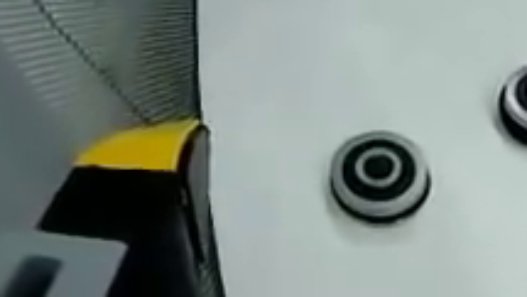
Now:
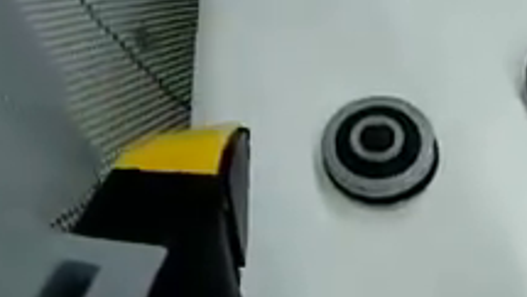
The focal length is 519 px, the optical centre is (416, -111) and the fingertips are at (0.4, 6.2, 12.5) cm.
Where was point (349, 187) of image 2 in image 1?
[355, 208]
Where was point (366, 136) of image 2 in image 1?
[369, 165]
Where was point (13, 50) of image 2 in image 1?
[33, 109]
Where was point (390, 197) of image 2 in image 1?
[391, 217]
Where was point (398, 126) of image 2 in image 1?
[396, 156]
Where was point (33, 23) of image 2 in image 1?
[48, 83]
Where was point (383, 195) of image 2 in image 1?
[384, 214]
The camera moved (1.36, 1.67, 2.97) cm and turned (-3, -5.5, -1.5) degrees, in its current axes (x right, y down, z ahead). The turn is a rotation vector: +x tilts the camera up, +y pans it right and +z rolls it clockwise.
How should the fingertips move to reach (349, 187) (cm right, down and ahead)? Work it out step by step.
Match in image 1: (355, 208)
Lens distortion: large, but it mostly cancels out here
Corrected for the turn = (355, 208) rotated by (3, 5.5, 1.5) degrees = (399, 169)
Shift in x = 399 - 349 = 50 px
Pixels from centre = 399 - 416 = -17 px
Depth = (focal length * move right - pixels from centre * move ahead) / shift = (519 * 1.36 - (-17) * 2.97) / 50 = (705.84 - (-50.49)) / 50 = 756.33 / 50 = 15.1 cm
Right of the camera ≈ -2.2 cm
Down from the camera ≈ 9.9 cm
From the fingertips = (right, down, depth) - fingertips = (-2.2, 9.9, 15.1) - (0.4, 6.2, 12.5) = (-2.6, 3.7, 2.6) cm
Between the fingers? no
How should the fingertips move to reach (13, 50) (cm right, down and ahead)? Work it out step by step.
Match in image 1: (33, 109)
Lens distortion: large, but it mostly cancels out here
Corrected for the turn = (33, 109) rotated by (3, 5.5, 1.5) degrees = (107, 57)
Shift in x = 107 - 13 = 94 px
Pixels from centre = 107 - 416 = -309 px
Depth = (focal length * move right - pixels from centre * move ahead) / shift = (519 * 1.36 - (-309) * 2.97) / 94 = (705.84 - (-917.73)) / 94 = 1623.57 / 94 = 17.3 cm
Right of the camera ≈ -18.1 cm
Down from the camera ≈ 7.2 cm
From the fingertips = (right, down, depth) - fingertips = (-18.1, 7.2, 17.3) - (0.4, 6.2, 12.5) = (-18.5, 1.0, 4.8) cm
Between the fingers? no
